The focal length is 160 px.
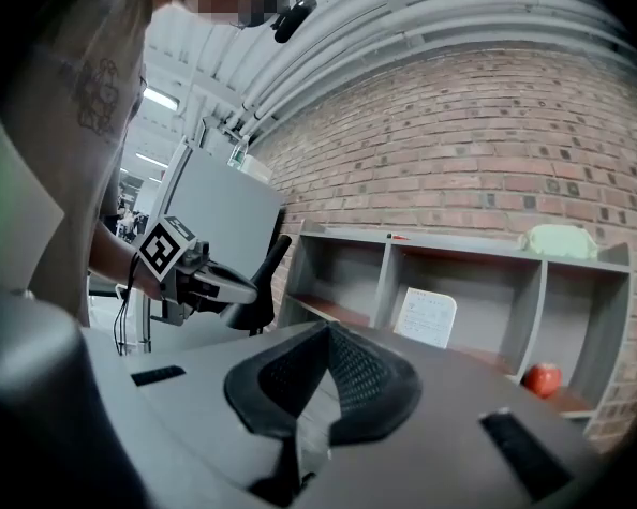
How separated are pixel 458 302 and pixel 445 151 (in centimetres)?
47.0

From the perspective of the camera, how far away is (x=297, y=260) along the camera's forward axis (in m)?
0.556

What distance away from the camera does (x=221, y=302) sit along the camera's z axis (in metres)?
0.256

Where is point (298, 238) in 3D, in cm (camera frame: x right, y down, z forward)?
(-6.8, -5.5, 54.8)

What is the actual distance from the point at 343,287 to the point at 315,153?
0.791m

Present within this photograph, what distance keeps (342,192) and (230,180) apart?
1.675ft

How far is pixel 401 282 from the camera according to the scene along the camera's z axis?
422 millimetres

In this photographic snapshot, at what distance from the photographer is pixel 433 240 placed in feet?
1.258

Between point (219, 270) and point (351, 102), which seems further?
point (351, 102)

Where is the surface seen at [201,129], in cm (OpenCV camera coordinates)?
(-197.4, -201.5, 188.6)

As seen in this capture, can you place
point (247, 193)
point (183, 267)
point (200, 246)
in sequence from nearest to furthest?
1. point (183, 267)
2. point (200, 246)
3. point (247, 193)

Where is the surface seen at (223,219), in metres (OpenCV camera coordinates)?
(-0.424, -0.152, 0.653)

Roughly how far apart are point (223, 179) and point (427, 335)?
35.13 inches

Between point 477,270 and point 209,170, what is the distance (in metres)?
0.981

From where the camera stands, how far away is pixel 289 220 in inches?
35.21

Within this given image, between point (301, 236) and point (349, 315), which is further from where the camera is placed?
point (301, 236)

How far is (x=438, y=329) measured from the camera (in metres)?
0.279

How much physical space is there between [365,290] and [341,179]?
492 mm

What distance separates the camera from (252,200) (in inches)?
28.97

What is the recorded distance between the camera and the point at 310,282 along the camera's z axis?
0.617m

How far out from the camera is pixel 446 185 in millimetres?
373

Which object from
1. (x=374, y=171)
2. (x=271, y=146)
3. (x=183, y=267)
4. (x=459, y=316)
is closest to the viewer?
(x=183, y=267)

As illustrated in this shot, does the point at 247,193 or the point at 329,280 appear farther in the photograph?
the point at 247,193
